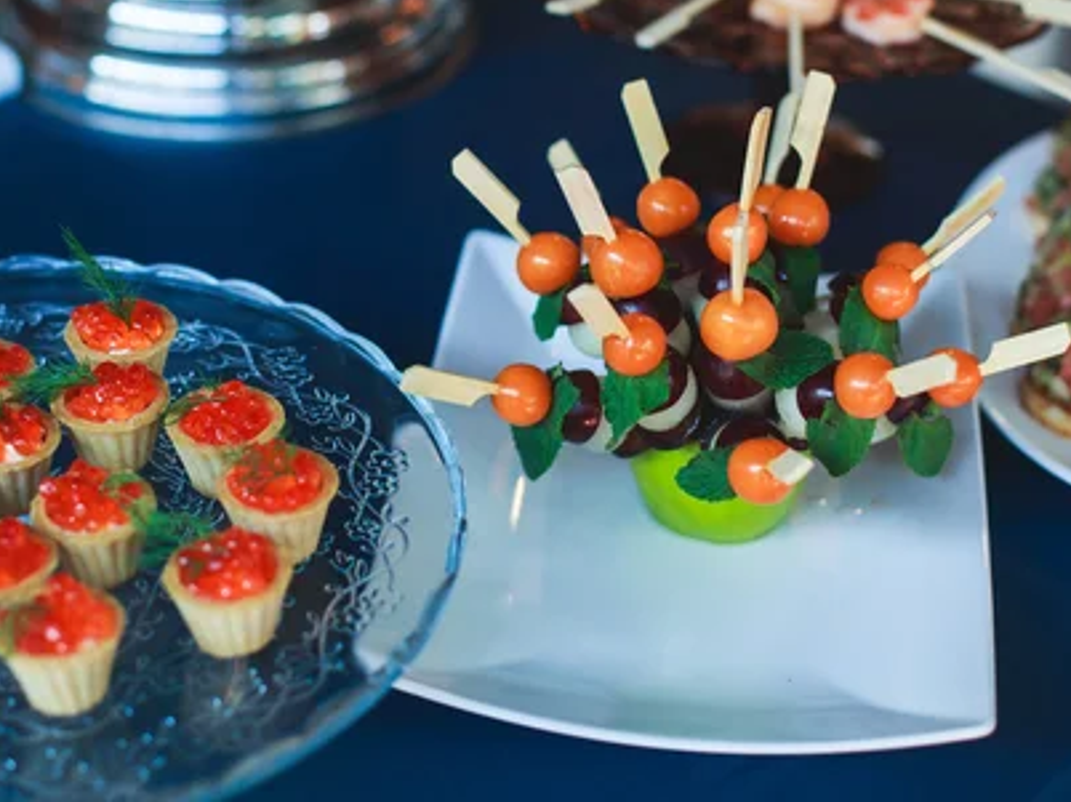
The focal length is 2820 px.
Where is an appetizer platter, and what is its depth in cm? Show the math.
Position in the image: (707, 456)
Endpoints: (643, 83), (717, 750)
Size in the image = √((717 - 643)² + (750 - 83)²) = 671 px
Actual size ≈ 25.2 cm
Depth = focal length · actual size / size in the image = 2820 · 25.2 / 671 = 105.9 cm
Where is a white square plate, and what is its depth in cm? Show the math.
Position in the image: (696, 606)
Endpoints: (472, 526), (989, 648)
Size in the image = √((989 - 472)² + (648 - 526)²) = 531 px
Actual size ≈ 20.1 cm
Depth = focal length · actual size / size in the image = 2820 · 20.1 / 531 = 106.7 cm
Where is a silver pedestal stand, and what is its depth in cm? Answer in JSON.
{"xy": [225, 30], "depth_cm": 138.8}
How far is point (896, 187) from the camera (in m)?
1.355
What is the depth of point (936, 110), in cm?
143.3
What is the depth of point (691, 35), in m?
1.241
